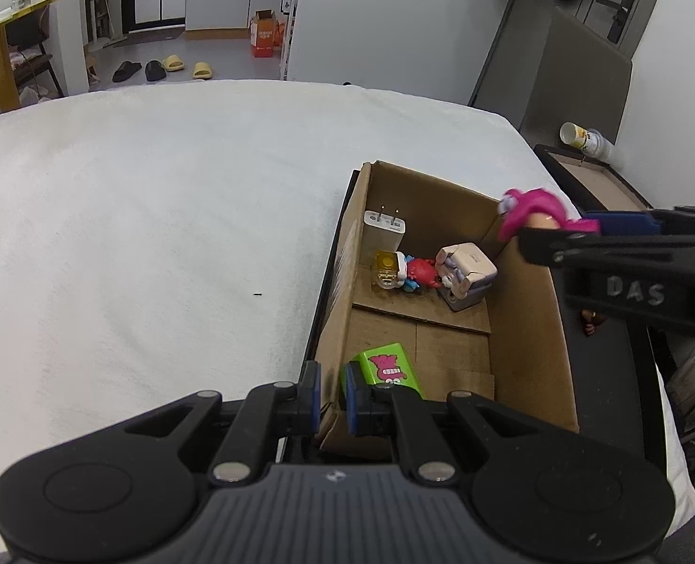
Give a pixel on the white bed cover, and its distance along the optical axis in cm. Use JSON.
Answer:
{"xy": [151, 230], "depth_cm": 31.2}

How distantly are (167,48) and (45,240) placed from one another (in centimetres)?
243.0

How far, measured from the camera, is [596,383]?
30.3 cm

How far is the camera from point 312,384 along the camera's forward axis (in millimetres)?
115

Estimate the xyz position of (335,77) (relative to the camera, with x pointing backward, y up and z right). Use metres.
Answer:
(-1.477, 0.984, -0.052)

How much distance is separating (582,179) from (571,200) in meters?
0.168

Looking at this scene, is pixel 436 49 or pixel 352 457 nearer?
pixel 352 457

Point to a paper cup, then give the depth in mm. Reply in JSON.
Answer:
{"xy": [585, 141], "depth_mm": 713}

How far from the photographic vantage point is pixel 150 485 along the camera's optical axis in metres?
0.048

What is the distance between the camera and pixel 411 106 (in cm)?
60.9

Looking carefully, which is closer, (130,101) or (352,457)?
(352,457)

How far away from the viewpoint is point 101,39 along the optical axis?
1864mm

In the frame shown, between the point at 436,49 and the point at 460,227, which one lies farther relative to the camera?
the point at 436,49

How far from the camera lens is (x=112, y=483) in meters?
0.046

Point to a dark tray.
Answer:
[325, 291]

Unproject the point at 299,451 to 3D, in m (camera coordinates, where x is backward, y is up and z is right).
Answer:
(-0.213, -0.113, -0.031)

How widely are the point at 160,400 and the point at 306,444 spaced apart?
0.110 meters

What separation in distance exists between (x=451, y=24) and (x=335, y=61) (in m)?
0.580

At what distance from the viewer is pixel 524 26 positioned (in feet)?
3.521

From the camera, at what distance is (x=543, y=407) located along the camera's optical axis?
0.662 feet
